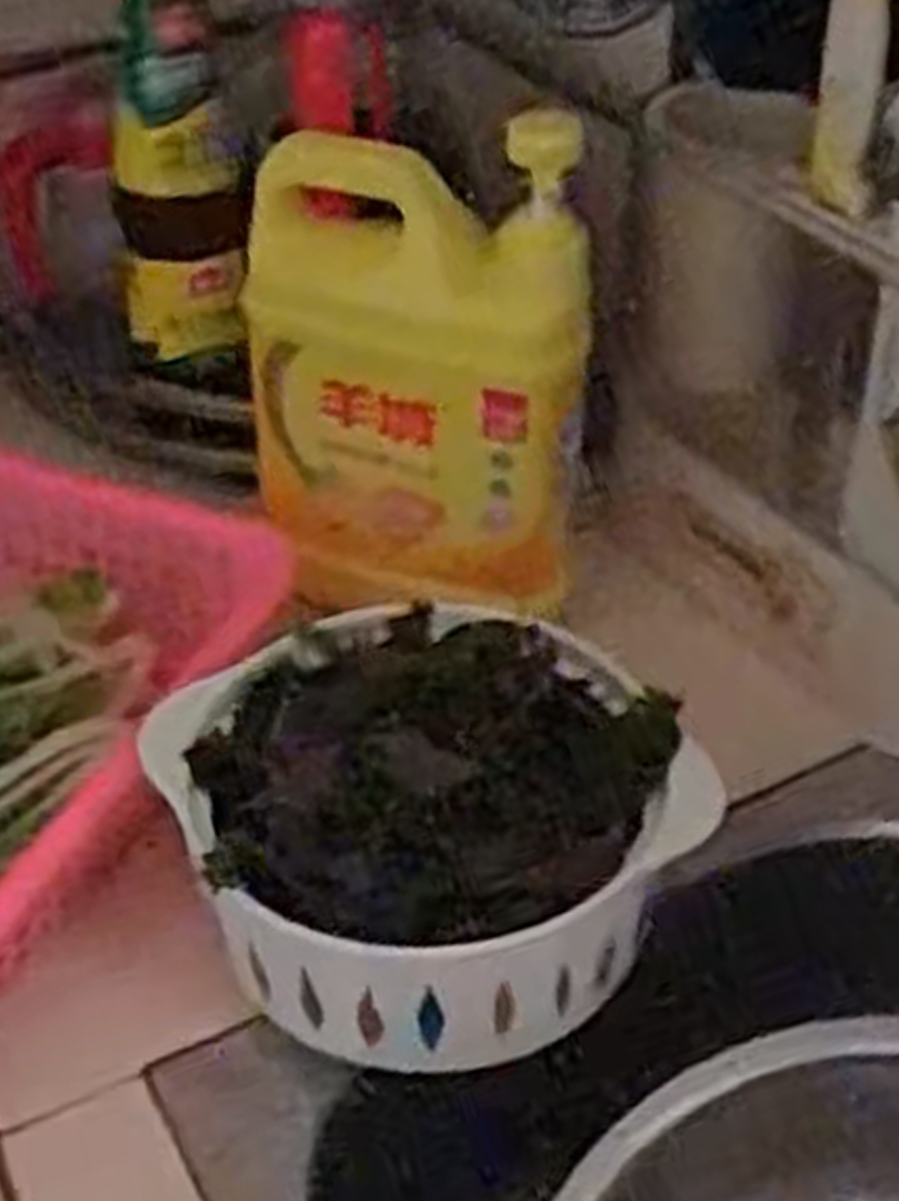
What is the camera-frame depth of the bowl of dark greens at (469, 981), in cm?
61.9
